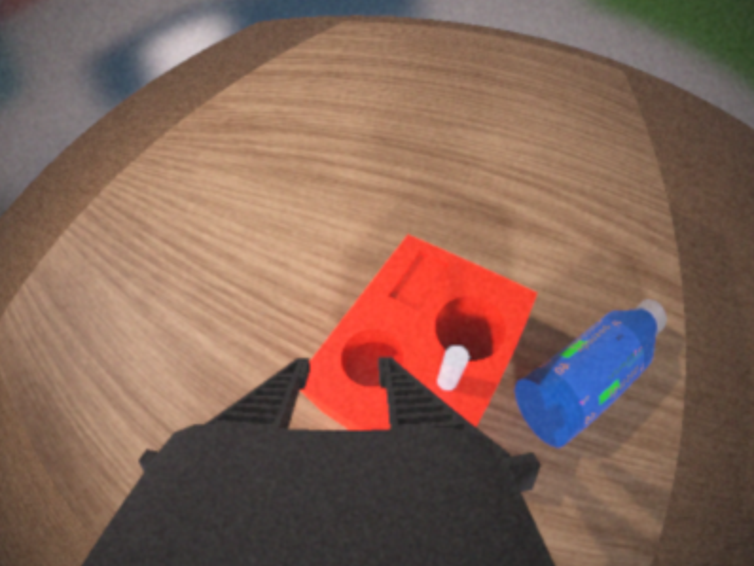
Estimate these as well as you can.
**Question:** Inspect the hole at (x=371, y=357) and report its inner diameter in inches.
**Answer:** 1.3 inches.

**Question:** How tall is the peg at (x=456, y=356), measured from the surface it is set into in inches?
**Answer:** 1.3 inches.

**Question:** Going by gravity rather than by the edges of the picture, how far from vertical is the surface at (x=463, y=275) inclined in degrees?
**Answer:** 90°.

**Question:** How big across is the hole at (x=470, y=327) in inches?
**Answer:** 1.6 inches.

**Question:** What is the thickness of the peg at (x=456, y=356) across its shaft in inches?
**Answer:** 0.4 inches.

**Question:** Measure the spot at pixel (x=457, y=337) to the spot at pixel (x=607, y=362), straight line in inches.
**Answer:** 4.3 inches.

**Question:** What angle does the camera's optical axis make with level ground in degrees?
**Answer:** 56°.

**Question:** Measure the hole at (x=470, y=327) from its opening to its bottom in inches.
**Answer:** 2.7 inches.

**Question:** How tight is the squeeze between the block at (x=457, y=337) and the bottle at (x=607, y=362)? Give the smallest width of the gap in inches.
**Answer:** 0.6 inches.

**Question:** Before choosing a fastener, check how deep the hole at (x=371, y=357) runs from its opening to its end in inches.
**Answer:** 0.7 inches.

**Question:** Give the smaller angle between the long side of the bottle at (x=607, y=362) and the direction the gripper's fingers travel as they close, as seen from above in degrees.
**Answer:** 24°.

